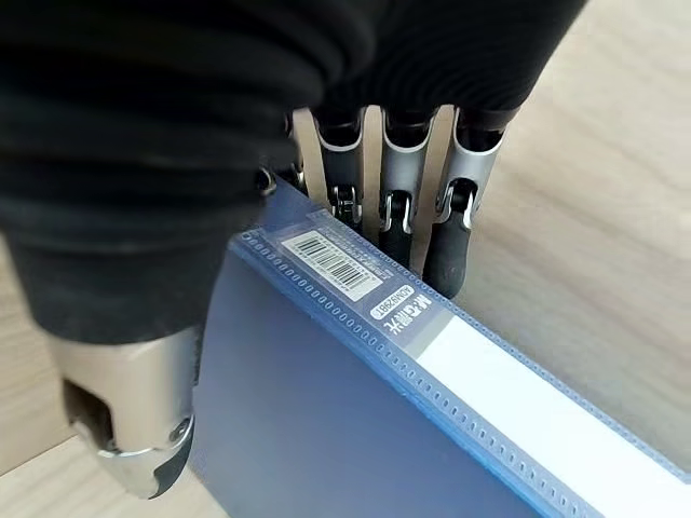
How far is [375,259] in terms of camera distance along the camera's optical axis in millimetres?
116

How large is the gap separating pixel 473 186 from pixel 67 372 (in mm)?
132

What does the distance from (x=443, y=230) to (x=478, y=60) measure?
77 millimetres

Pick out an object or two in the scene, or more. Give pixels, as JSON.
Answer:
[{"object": "blue folder", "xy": [356, 410]}]

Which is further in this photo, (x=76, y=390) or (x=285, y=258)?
(x=285, y=258)

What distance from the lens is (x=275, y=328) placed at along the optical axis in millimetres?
103

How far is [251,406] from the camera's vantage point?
13.5 centimetres

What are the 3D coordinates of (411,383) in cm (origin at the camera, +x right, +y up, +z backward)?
(2.2, -2.8, -8.8)

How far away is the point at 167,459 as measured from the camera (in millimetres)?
79

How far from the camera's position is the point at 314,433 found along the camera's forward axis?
0.118 meters

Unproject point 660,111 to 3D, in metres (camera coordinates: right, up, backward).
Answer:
(0.125, 0.062, -0.125)

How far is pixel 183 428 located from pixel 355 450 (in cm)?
6.0

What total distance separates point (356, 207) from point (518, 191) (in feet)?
0.243

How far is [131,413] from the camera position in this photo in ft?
0.219

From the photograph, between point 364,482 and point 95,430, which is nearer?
point 95,430

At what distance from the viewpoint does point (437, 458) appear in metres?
0.091

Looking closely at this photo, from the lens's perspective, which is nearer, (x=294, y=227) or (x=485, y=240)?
(x=294, y=227)

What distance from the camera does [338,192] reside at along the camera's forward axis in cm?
14.6
